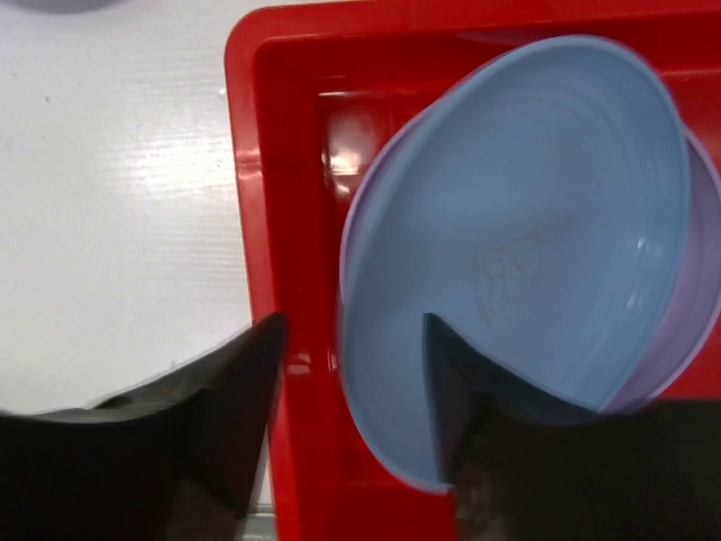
[request] Is there a blue plate in view? Yes or no?
[reply] Yes.
